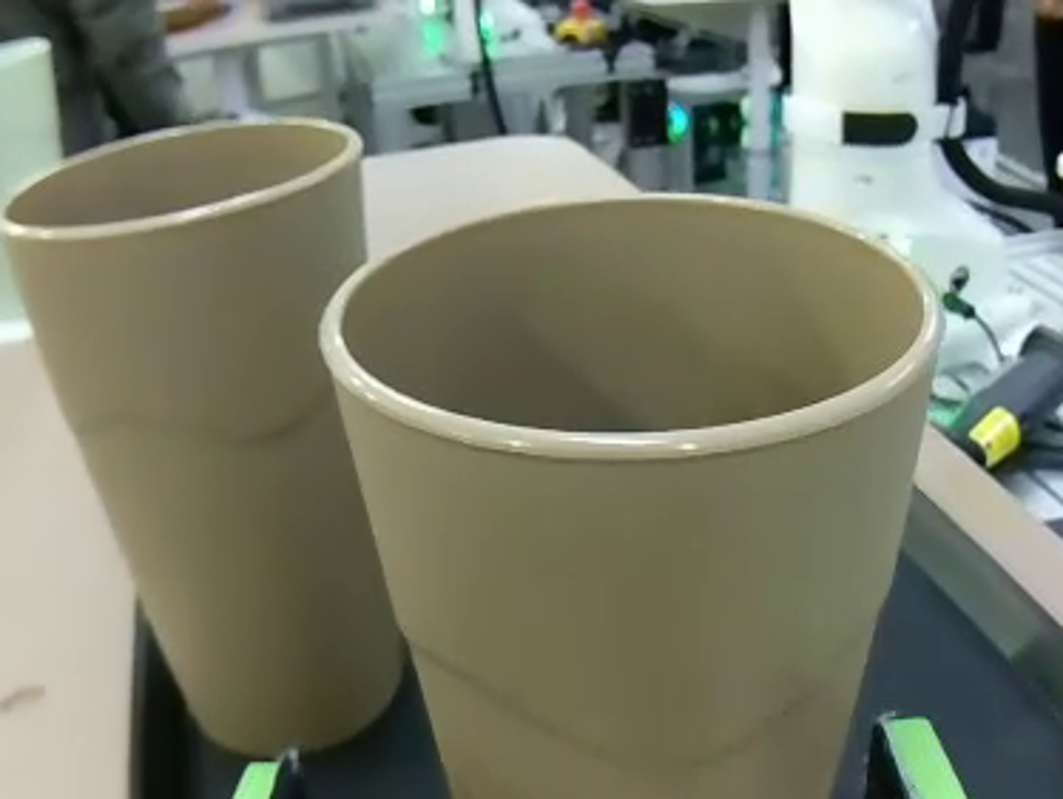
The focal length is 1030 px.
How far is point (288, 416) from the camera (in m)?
0.22
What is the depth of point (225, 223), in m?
0.19
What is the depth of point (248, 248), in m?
0.19
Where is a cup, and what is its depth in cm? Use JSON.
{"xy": [697, 510], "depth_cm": 11.2}
